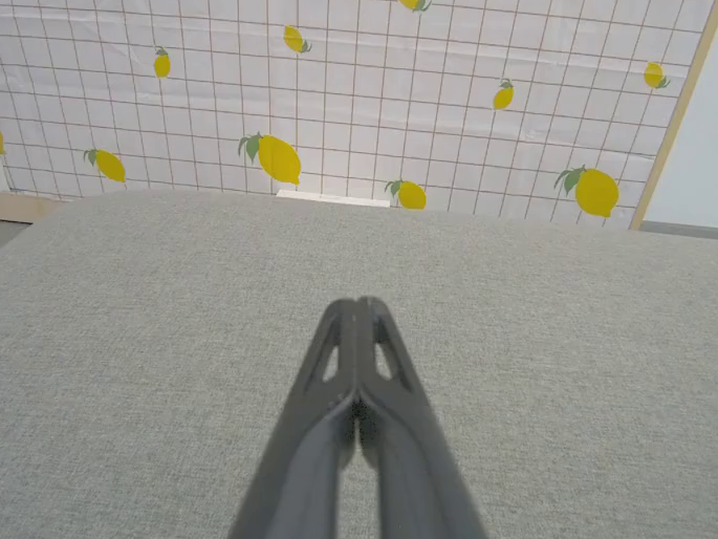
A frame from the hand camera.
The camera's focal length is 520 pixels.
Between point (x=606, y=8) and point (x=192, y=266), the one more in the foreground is point (x=192, y=266).
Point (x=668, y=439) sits 9.8 inches from the camera.
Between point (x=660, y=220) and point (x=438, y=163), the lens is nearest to point (x=438, y=163).
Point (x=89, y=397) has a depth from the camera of 10.1 inches.
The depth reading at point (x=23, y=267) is 14.1 inches.
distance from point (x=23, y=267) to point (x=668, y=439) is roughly 16.3 inches
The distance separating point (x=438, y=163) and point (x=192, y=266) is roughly 26.7 inches.
